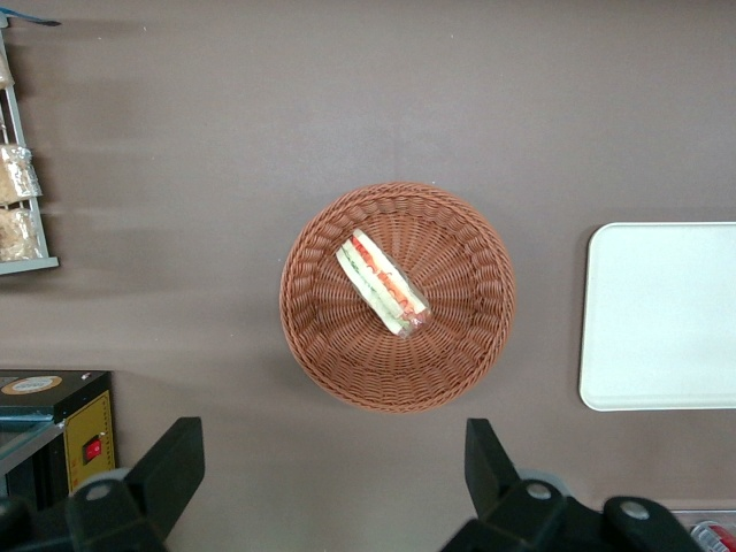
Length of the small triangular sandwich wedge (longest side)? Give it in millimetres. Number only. 141
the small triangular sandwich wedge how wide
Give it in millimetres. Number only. 57
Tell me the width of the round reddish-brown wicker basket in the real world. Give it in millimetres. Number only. 291
